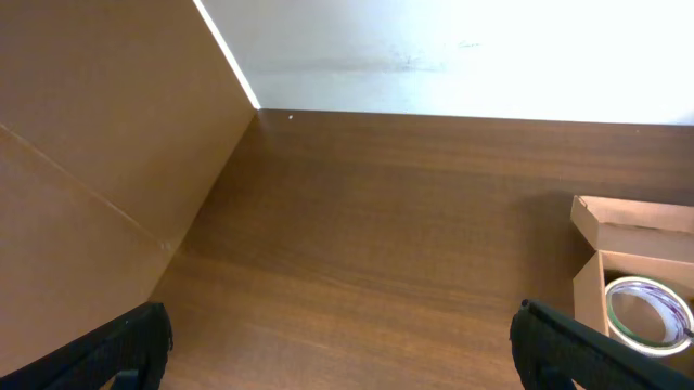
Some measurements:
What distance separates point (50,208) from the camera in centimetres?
50.0 cm

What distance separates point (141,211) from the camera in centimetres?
63.9 cm

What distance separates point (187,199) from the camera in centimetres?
73.9 cm

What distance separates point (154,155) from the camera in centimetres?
65.4 cm

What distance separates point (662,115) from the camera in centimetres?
62.9 cm

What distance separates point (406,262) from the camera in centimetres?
59.7 cm

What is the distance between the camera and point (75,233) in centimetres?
53.4 cm

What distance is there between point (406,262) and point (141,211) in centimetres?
48.5 cm

